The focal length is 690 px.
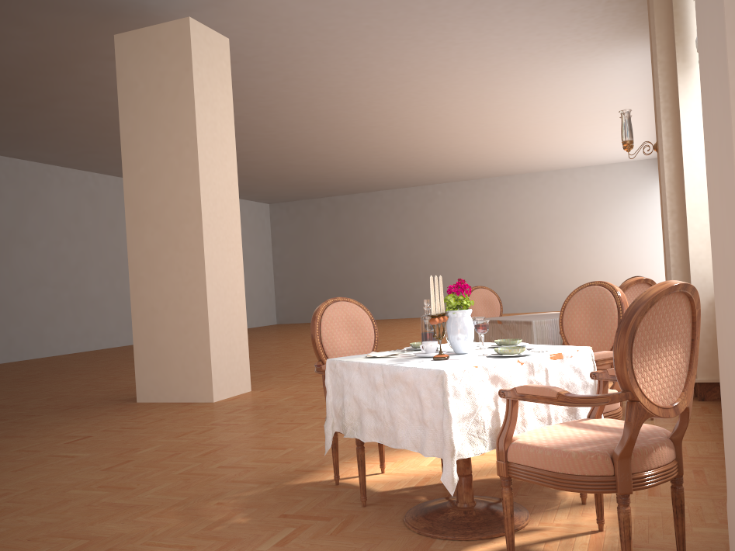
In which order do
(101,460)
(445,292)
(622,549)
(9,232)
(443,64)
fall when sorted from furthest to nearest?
(445,292) > (9,232) > (443,64) > (101,460) > (622,549)

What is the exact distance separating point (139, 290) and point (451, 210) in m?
14.8

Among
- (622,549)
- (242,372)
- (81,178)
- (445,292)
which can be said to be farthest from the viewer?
(445,292)

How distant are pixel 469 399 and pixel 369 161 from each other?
571 inches

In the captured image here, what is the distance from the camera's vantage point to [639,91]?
38.1 ft

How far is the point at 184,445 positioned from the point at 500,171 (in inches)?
627

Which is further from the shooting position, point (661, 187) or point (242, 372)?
point (242, 372)

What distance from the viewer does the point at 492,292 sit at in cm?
602

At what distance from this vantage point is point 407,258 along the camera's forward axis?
69.4 ft

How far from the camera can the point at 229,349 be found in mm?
6726

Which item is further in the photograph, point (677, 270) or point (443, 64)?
point (443, 64)

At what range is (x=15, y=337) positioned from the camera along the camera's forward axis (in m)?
13.5

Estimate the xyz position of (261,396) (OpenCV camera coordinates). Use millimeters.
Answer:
(-1016, 1163, 6631)

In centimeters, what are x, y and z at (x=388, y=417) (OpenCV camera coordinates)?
(8, 53, 255)

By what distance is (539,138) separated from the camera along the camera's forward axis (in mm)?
14963

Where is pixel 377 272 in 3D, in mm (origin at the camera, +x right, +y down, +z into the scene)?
(317, -108, 21513)

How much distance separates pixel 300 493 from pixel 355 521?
53 centimetres

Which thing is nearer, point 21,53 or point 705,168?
point 705,168

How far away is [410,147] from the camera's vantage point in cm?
1503

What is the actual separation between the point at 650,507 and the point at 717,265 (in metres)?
1.60

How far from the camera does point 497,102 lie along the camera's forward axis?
461 inches

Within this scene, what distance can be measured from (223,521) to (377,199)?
62.0 ft

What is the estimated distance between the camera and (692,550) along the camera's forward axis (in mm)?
2317
